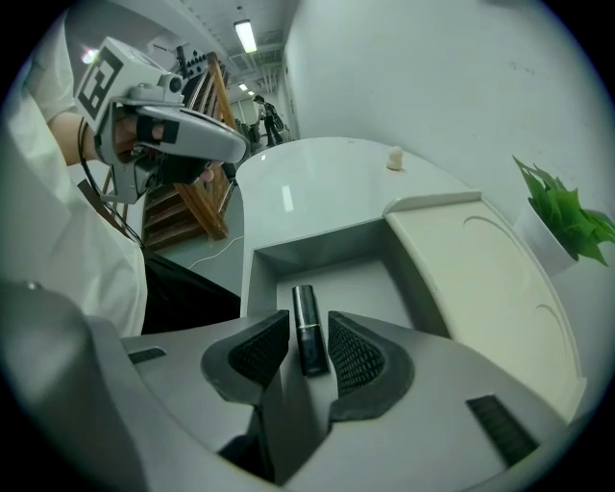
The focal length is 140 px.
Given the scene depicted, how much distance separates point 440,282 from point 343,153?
484 mm

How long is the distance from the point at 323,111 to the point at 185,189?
4.611 feet

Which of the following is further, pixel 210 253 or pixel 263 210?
pixel 210 253

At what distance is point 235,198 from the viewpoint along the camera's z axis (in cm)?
194.2

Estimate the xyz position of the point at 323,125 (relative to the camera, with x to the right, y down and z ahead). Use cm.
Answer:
(14.0, -106.2, 111.0)

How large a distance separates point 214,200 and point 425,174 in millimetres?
1897

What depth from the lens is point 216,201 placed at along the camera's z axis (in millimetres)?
1574

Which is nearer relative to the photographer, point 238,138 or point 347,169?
point 238,138

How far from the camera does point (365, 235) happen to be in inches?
5.61

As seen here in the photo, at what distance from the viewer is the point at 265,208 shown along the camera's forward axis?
0.28m

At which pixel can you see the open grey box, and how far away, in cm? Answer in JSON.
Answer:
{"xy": [326, 252], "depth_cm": 15.4}

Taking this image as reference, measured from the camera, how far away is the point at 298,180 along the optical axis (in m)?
0.34

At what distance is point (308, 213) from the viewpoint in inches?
9.54

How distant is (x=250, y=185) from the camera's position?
0.36 m

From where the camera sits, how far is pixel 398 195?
24.1cm

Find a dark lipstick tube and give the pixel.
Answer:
(307,326)

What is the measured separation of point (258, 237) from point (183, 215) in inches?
73.13

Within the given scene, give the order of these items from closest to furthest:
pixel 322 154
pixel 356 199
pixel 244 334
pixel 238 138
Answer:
pixel 244 334, pixel 238 138, pixel 356 199, pixel 322 154

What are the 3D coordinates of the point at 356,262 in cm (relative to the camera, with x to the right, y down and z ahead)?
(5.6, 2.4, 16.2)
